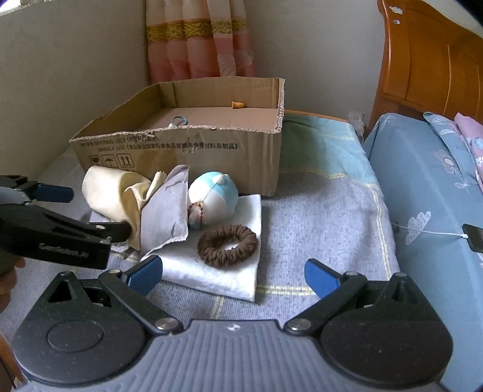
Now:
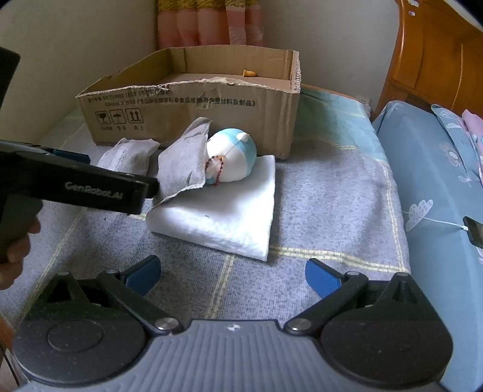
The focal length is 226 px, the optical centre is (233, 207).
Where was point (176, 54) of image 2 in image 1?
[166, 89]
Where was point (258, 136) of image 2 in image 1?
[243, 176]
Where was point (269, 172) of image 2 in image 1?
[255, 212]
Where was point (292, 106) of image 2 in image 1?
[274, 146]
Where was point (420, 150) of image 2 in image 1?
[415, 162]
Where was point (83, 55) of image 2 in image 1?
[76, 91]
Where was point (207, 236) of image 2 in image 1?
[197, 280]
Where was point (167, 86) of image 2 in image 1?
[153, 133]
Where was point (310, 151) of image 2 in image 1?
[298, 185]
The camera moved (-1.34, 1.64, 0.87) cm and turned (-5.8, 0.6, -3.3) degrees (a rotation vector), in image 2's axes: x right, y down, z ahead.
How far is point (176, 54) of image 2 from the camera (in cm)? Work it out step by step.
In image 1: (166, 89)
Lens distortion: too large to triangulate
Estimated depth ≈ 36.1 cm
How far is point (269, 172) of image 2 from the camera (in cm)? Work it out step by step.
In image 1: (255, 212)
Lens distortion: small
With the camera's turn undone = (255, 212) rotated by (5.8, -0.6, 3.3) degrees = (253, 190)
Parallax in y = 190 - 172 = 18 px
Pixels from centre = 190 - 207 = -17 px
Depth = (focal length · move down - pixels from centre · move ahead) / parallax = (226 · 1.64 - (-17) · 0.87) / 18 = (370.64 - (-14.79)) / 18 = 385.43 / 18 = 21.4 cm
